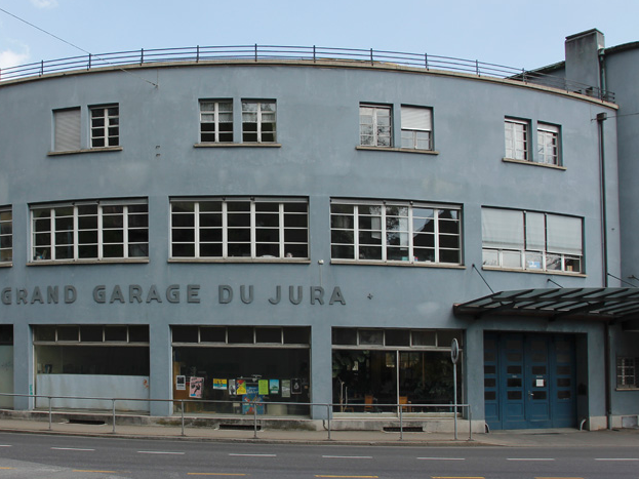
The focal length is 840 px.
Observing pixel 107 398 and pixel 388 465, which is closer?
pixel 388 465

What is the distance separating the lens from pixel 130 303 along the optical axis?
2420 centimetres

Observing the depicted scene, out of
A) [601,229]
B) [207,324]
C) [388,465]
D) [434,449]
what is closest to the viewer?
[388,465]

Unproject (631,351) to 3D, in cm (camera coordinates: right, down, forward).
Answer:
(1035, 372, 2864)

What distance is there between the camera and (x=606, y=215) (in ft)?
93.0

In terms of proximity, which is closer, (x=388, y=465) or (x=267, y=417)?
(x=388, y=465)

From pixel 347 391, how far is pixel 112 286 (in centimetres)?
745

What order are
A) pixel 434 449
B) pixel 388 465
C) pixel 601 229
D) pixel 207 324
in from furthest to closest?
pixel 601 229
pixel 207 324
pixel 434 449
pixel 388 465

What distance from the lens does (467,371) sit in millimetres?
24919

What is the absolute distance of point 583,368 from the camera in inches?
1073

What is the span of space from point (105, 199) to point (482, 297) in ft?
37.2

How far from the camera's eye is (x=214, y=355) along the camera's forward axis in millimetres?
24151

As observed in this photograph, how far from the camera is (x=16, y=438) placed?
19.8 m

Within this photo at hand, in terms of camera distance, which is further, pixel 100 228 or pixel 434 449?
pixel 100 228

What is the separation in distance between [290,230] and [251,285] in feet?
6.47

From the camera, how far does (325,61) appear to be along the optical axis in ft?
81.7

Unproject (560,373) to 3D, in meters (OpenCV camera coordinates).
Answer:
(7.64, 4.27, 27.26)

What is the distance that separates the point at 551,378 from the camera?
26988mm

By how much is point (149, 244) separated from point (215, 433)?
5.93 m

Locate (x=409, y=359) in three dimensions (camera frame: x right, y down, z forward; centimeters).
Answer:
(261, 348, 2463)

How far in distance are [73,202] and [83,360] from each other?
476cm

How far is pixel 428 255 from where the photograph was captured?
25120 millimetres

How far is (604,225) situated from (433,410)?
355 inches
